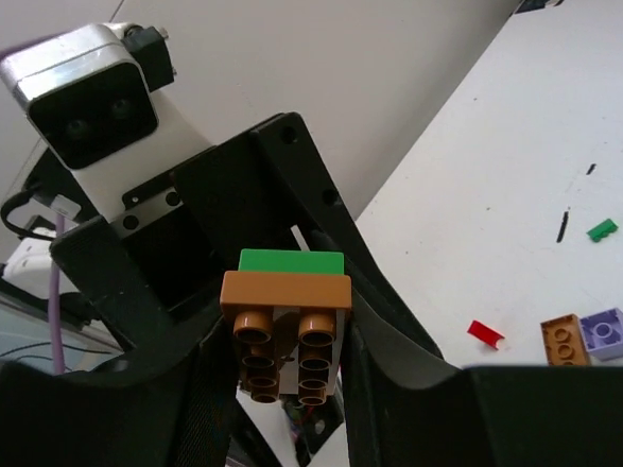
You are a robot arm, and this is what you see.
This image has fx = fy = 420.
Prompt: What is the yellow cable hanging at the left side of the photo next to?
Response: The cable at the left is light purple, not yellow, and it hangs beside the white and black robot equipment.

Prompt: Checking: how far is the purple brick at <610, 331> from my camera right now in millimeters?
Response: 334 millimeters

Prompt: Does the green brick at <292, 261> lie farther from the camera than the surface at <51, 277>?
Response: no

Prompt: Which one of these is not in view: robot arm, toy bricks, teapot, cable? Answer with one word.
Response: Teapot

Prompt: Measure the purple brick at <610, 331> to the orange brick at <286, 292>, straight line. (Unit: millimeters)
Response: 346 millimeters

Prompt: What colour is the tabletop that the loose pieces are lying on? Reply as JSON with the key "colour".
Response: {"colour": "white"}

